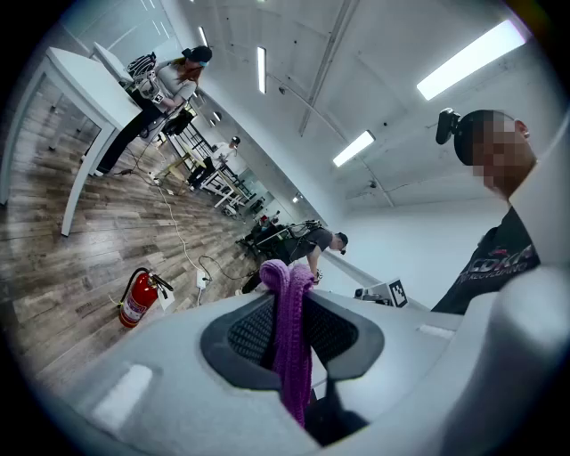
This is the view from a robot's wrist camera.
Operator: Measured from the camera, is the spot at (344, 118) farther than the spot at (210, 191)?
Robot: No.
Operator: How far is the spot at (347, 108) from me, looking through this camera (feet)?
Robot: Roughly 6.5 feet.
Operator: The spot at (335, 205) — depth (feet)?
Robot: Roughly 13.1 feet.
